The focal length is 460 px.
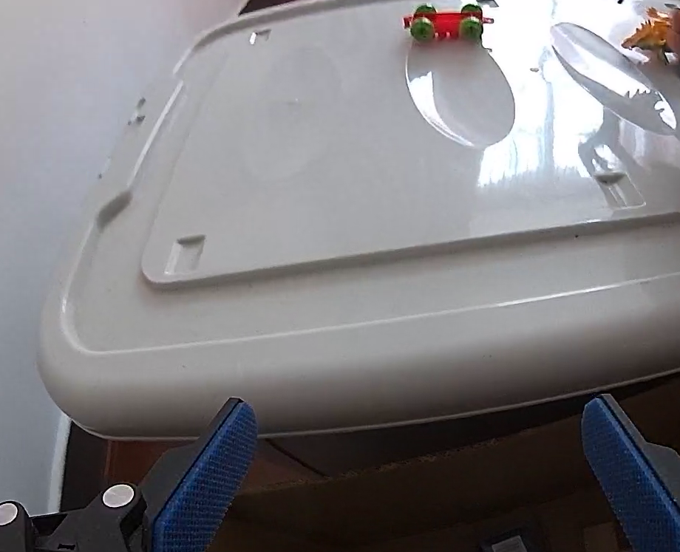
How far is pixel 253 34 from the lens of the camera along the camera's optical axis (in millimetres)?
414

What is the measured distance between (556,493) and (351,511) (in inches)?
9.13

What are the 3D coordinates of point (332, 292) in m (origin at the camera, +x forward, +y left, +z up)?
(0.196, 0.003, -0.007)

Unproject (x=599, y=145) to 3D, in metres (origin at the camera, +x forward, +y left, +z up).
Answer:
(0.221, -0.145, 0.076)

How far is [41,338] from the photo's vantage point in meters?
0.212

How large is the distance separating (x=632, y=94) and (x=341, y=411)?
27.9cm

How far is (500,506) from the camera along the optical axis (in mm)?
350

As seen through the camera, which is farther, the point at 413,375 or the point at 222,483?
the point at 413,375

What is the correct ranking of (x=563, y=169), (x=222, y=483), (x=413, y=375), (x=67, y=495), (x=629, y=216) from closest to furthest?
(x=222, y=483) → (x=413, y=375) → (x=629, y=216) → (x=563, y=169) → (x=67, y=495)

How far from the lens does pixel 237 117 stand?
31.1cm

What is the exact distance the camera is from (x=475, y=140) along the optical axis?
0.242 m

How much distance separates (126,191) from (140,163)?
0.100 feet

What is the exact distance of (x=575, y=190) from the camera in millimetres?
203

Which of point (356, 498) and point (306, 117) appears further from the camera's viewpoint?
point (306, 117)

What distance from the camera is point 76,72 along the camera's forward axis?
0.579 metres

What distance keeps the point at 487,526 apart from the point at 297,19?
1.831 ft

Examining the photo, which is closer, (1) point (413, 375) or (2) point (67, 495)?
(1) point (413, 375)

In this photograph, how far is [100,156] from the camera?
0.651 m

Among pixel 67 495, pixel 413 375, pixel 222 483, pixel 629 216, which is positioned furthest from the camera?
pixel 67 495

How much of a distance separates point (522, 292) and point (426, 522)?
276 mm

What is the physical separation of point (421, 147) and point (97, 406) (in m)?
0.216

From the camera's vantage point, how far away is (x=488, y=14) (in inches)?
13.99

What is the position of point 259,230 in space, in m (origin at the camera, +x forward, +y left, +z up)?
(0.230, 0.042, 0.023)
